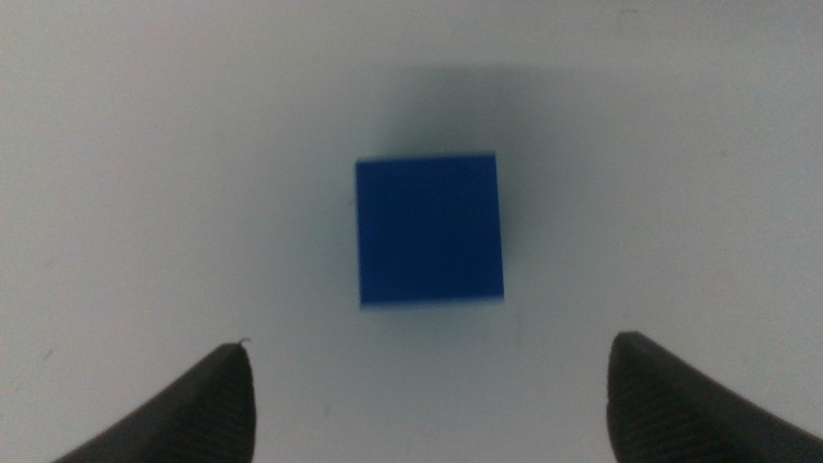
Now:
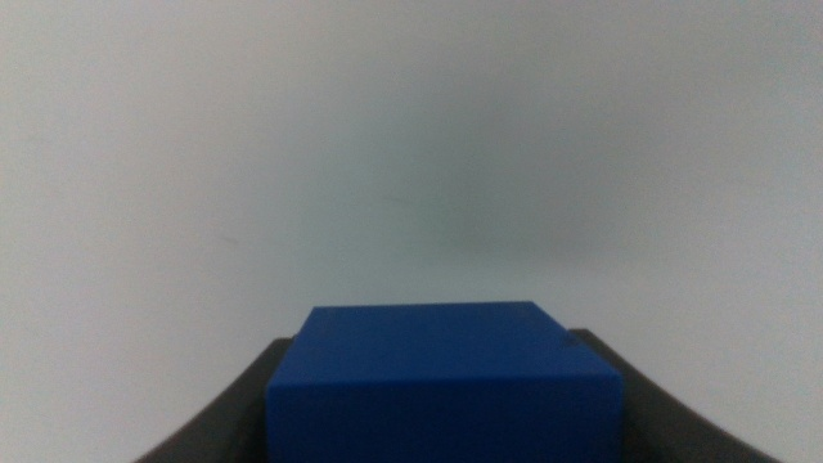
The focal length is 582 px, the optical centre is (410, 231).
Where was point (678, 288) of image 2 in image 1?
[696, 228]
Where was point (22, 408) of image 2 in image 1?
[198, 316]
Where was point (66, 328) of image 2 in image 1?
[236, 254]
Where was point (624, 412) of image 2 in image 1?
on the gripper
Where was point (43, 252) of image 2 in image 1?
[223, 198]
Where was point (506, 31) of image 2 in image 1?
[556, 39]
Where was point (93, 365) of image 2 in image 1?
[253, 283]
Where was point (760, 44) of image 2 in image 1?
[747, 45]
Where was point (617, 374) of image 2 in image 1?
on the gripper
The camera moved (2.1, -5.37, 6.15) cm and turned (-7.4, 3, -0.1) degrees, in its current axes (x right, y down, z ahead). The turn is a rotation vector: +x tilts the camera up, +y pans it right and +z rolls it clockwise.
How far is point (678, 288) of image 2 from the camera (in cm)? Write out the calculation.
Same point in image 1: (696, 228)
Lens distortion: small
With the camera's turn undone = (696, 228) rotated by (7.4, -3, 0.1) degrees = (661, 154)
Disparity in y = 154 - 288 = -134 px
Pixels from centre = 154 - 231 = -77 px
Depth = (focal length × move down - pixels from centre × move ahead) / disparity = (582 × (-5.37) - (-77) × 6.15) / (-134) = (-3125.34 - (-473.55)) / (-134) = -2651.79 / (-134) = 19.8 cm
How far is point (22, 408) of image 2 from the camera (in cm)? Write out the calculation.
Same point in image 1: (198, 316)
Lens distortion: small
With the camera's turn undone = (198, 316) rotated by (7.4, -3, 0.1) degrees = (165, 241)
Disparity in y = 241 - 408 = -167 px
Pixels from centre = 241 - 231 = 10 px
Depth = (focal length × move down - pixels from centre × move ahead) / disparity = (582 × (-5.37) - 10 × 6.15) / (-167) = (-3125.34 - 61.5) / (-167) = -3186.84 / (-167) = 19.1 cm
